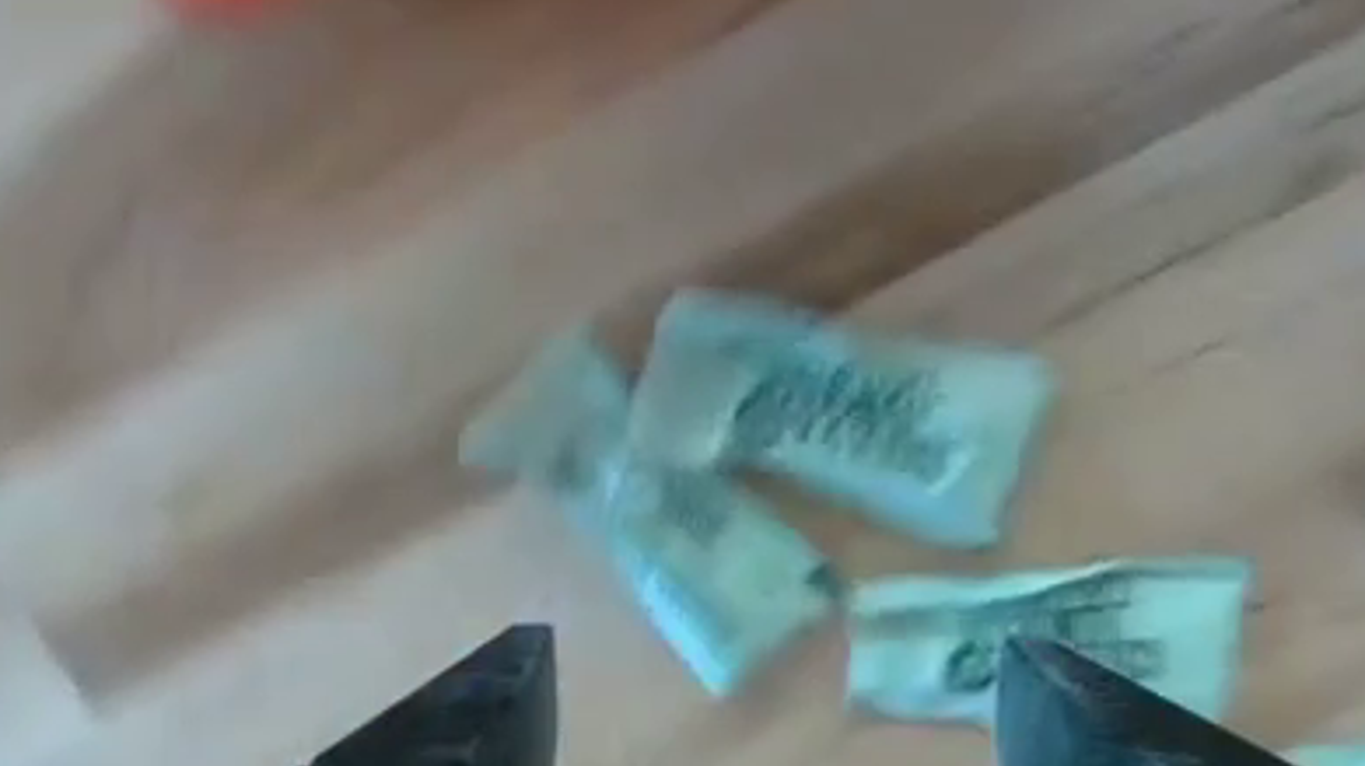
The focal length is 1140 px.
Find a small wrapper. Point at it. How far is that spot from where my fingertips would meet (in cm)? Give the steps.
Where the fingertips would meet: pixel (796, 695), depth: about 11.0 cm
Small wrapper: pixel (887, 417), depth: about 17.6 cm
Forward = object depth - fingertip depth = 17.6 - 11.0 = 6.6 cm
Right of the fingertips: about 2.0 cm
Down from the fingertips: about -3.1 cm
Total distance = sqrt(forward^2 + right^2 + down^2) = sqrt(6.6^2 + 2.0^2 + (-3.1)^2) = 7.6 cm
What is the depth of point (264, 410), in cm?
18.8
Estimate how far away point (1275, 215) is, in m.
0.167
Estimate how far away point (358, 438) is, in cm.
18.8
